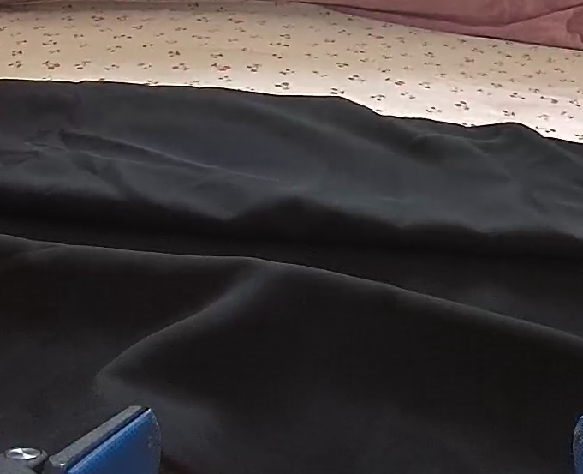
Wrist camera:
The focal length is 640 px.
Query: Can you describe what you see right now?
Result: A large piece of black cloth with soft folds lies over a pale fabric with a small reddish print, with a pinkish cloth behind and blue-padded gripper parts at the bottom edge.
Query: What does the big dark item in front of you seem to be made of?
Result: It seems to be made of smooth, soft fabric.
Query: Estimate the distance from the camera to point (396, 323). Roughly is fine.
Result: The depth is 24 cm.
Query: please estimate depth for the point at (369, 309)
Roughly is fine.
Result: 25 cm or so.
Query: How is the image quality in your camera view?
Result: Somewhat soft, with dark areas lacking detail.
